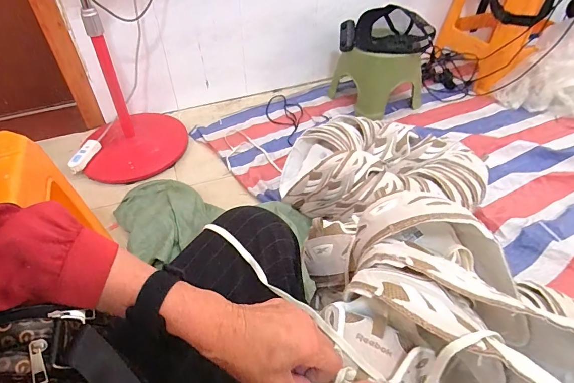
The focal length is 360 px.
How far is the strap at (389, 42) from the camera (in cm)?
126.3
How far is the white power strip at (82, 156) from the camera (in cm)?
135.2
